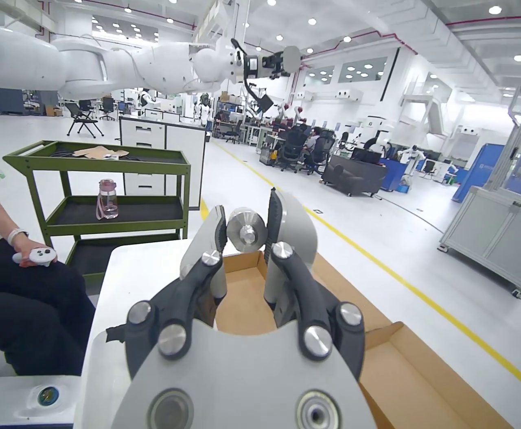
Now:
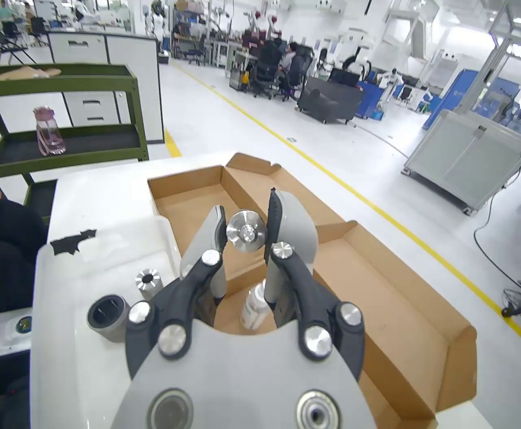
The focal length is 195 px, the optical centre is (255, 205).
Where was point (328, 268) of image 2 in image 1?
[377, 384]
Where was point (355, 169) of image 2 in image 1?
[386, 243]
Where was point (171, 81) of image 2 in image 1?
[210, 155]
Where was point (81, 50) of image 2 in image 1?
[145, 134]
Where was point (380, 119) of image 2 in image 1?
[406, 192]
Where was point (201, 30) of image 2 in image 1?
[238, 117]
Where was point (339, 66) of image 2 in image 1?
[361, 146]
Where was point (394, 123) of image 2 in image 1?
[421, 195]
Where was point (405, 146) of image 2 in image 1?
[437, 220]
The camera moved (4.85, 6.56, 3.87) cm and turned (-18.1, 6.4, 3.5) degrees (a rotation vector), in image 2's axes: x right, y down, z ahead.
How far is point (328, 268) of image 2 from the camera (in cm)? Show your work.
Same point in image 1: (377, 384)
Lens distortion: too large to triangulate
Depth ≈ 38.0 cm
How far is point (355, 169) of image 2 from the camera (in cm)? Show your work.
Same point in image 1: (386, 243)
Lens distortion: too large to triangulate
Depth ≈ 206.5 cm
